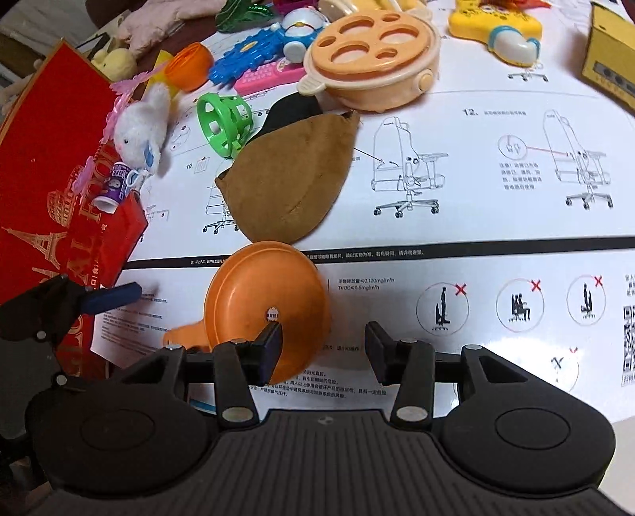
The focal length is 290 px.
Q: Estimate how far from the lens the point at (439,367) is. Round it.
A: That's 9 cm.
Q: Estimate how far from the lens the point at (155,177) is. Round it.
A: That's 31 cm.
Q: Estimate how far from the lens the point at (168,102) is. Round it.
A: That's 30 cm.
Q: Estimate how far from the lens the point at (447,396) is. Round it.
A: That's 14 cm.
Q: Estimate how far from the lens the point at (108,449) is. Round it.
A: That's 4 cm.
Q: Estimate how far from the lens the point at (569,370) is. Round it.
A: That's 12 cm.
